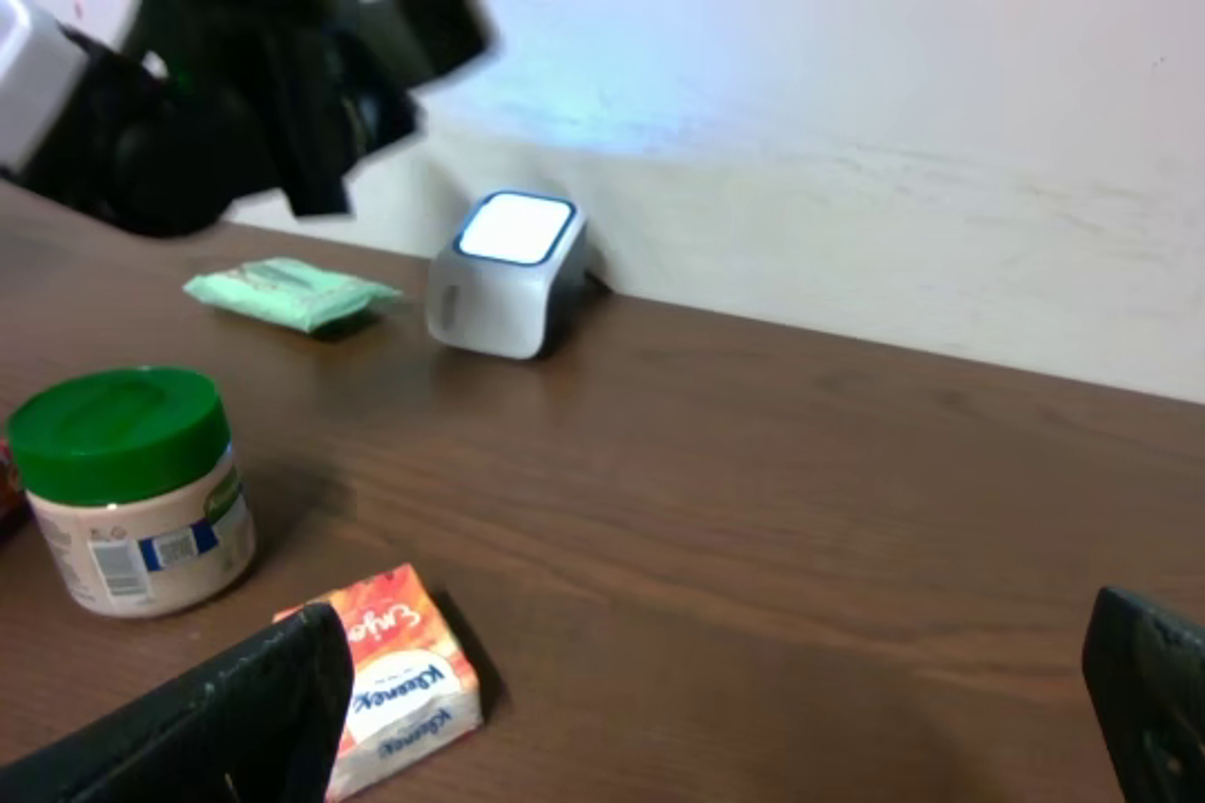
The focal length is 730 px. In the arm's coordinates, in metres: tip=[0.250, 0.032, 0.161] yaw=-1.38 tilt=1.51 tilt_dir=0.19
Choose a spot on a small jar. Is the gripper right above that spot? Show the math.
Small jar: pixel (121, 447)
Spot straight below the gripper: below the image
Error right in the image ≈ -0.199 m
Error up in the image ≈ 0.144 m
Image right, in the arm's axes = (cos(yaw), sin(yaw)) = (cos(-1.38), sin(-1.38)) = (0.190, -0.982)
Image up, in the arm's axes = (-sin(yaw), cos(yaw)) = (0.982, 0.190)
Move = error right · image right + error up · image up = -0.199 · (0.190, -0.982) + 0.144 · (0.982, 0.190) = (0.104, 0.223) m
Goal = tip + move = (0.250, 0.032) + (0.104, 0.223) = (0.354, 0.255) m
Distance to move = √(0.104² + 0.223²) = 0.246 m
Lined up (within 0.02 m)? 0.246 ≥ 0.02, so no
